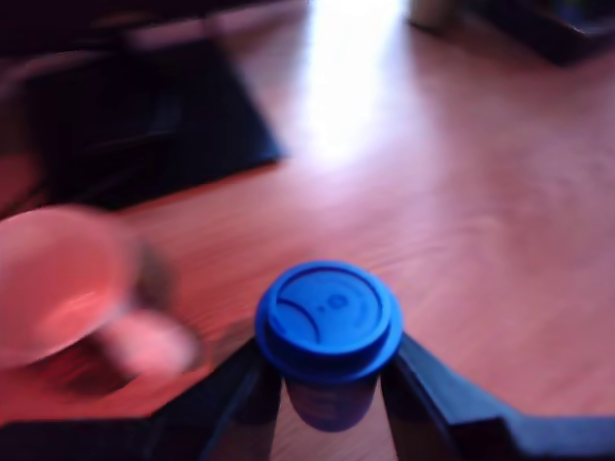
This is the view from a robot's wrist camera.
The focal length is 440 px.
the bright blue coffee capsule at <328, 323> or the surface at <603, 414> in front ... the bright blue coffee capsule at <328, 323>
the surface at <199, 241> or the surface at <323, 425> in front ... the surface at <323, 425>
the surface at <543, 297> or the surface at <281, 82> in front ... the surface at <543, 297>
